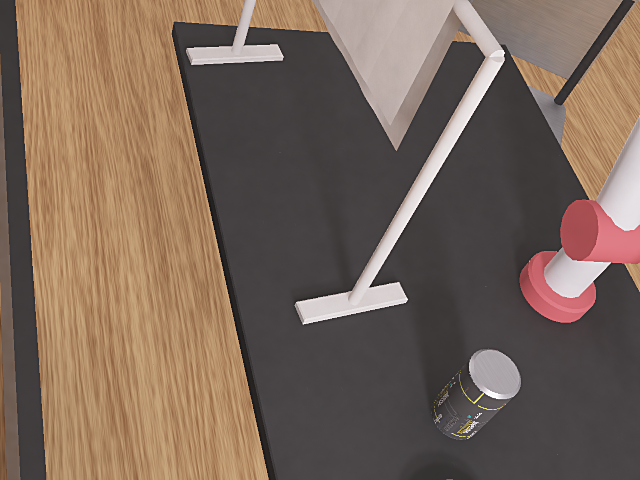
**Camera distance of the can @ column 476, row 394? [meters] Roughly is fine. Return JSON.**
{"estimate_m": 0.9}

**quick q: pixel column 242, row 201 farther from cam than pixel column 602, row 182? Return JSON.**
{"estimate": false}

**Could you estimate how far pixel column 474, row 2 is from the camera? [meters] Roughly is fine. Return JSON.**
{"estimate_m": 2.2}

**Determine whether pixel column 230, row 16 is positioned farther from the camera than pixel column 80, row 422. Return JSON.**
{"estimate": true}

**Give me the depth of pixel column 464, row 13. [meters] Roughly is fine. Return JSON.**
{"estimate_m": 0.8}

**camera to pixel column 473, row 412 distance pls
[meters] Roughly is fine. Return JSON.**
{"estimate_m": 1.0}

